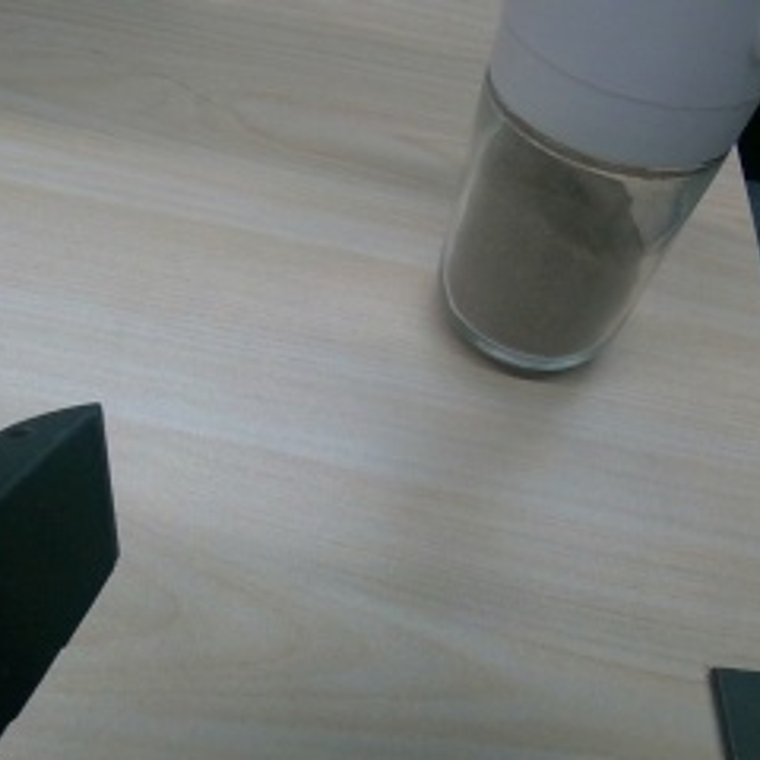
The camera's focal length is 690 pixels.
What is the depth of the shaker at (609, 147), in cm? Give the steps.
True size: about 5.4 cm
Edge pixels: (487, 69), (695, 202)
Apparent size = sqrt((695 - 487)^2 + (202 - 69)^2) = 247 px
Distance = focal length * true size / apparent size = 690 * 5.4 / 247 = 15.1 cm
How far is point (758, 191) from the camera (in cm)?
109.3
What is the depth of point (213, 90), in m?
0.264
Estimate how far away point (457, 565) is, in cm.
16.4
